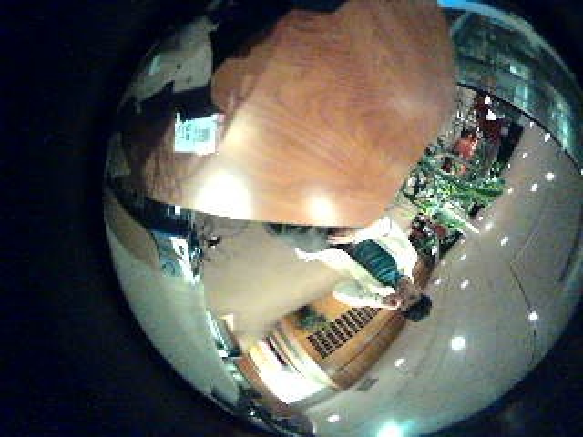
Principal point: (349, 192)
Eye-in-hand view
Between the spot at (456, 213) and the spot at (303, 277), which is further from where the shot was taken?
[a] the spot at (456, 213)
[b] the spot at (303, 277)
a
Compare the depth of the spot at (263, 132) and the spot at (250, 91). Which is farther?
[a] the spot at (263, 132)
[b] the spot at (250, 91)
a
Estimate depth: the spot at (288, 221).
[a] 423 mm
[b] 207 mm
b
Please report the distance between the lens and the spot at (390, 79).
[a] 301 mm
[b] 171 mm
b
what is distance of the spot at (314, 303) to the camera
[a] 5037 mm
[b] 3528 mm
b
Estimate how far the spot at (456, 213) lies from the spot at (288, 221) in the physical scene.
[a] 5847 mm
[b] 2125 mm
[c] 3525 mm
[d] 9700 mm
a
